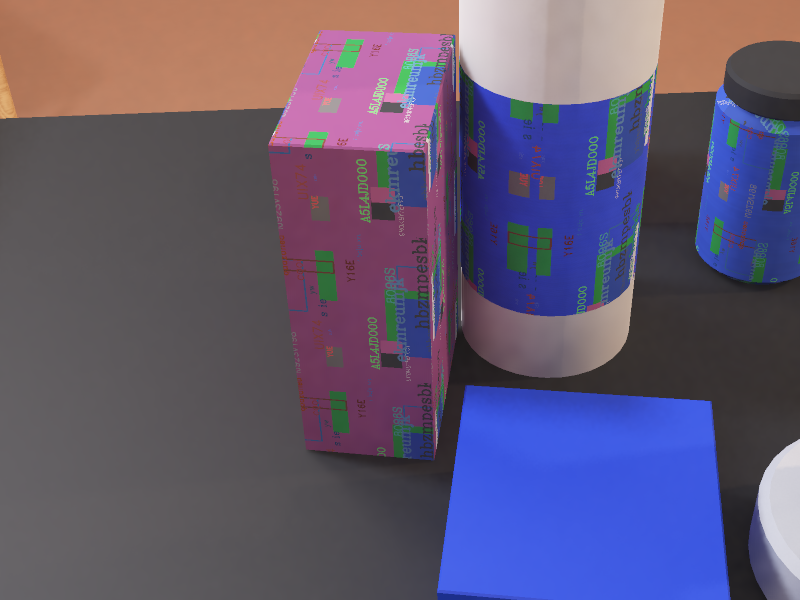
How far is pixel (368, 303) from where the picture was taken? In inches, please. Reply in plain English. It's about 19.6 inches away.
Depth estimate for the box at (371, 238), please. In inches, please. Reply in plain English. About 18.7 inches.
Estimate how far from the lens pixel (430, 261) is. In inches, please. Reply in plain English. 19.1 inches.
